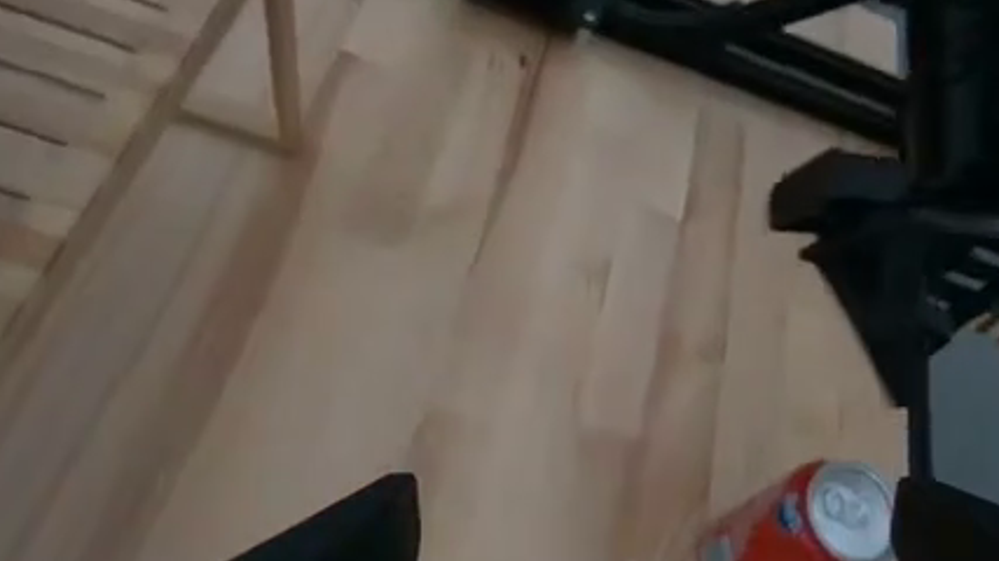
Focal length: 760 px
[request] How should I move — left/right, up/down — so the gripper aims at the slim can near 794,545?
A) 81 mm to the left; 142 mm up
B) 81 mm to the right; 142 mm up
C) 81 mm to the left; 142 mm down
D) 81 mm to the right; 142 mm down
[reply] D)
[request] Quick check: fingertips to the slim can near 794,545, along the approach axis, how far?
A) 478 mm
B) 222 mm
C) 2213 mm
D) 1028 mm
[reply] B)
